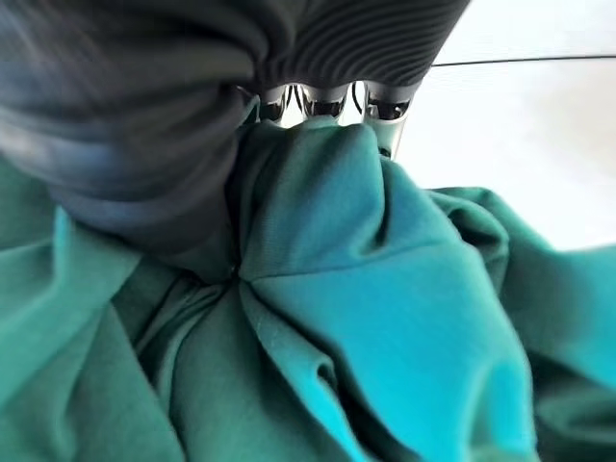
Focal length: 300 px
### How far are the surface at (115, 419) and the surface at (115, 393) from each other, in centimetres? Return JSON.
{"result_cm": 0.5}

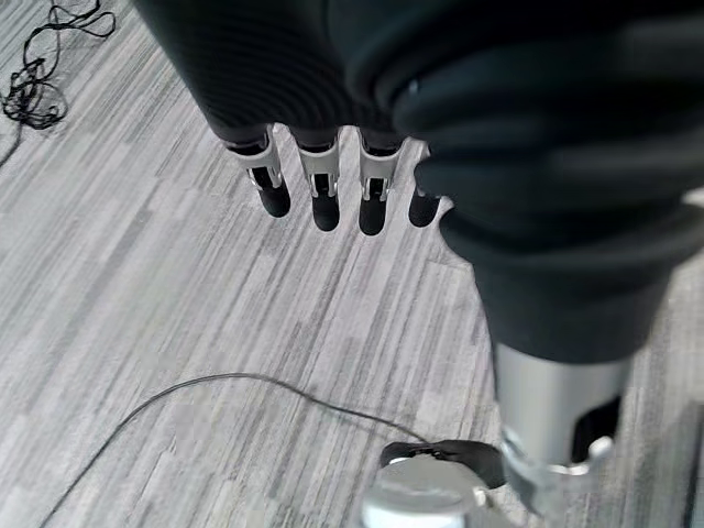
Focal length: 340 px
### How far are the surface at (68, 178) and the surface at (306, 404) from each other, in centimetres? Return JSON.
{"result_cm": 65.0}

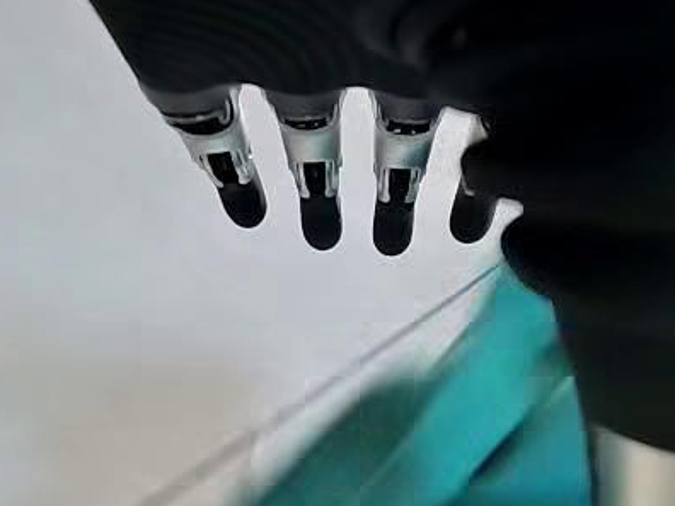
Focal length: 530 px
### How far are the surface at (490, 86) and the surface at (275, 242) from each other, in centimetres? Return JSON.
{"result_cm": 66.1}

